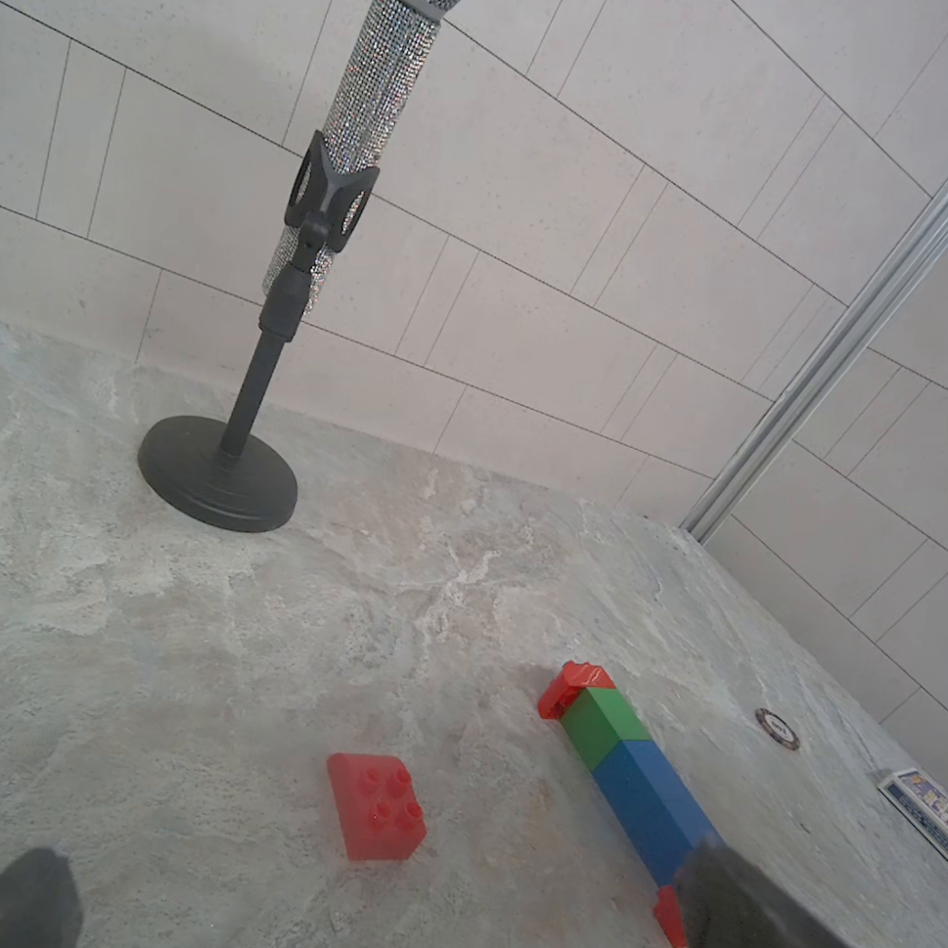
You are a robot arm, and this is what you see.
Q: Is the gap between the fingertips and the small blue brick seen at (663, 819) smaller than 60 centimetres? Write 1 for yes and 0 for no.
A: 1
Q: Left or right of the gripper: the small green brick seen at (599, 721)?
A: Hmm, right.
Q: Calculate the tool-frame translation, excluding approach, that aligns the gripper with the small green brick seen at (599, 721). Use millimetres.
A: The gripper should go 132 millimetres right and 215 millimetres down.
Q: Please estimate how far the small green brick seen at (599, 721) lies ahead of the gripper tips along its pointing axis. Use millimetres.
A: About 243 millimetres along the axis.
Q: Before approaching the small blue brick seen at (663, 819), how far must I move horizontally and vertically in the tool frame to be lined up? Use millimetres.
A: In the gripper frame, pointing the fingers straight at the small blue brick seen at (663, 819) calls for a shift of 153 millimetres right and 224 millimetres down.
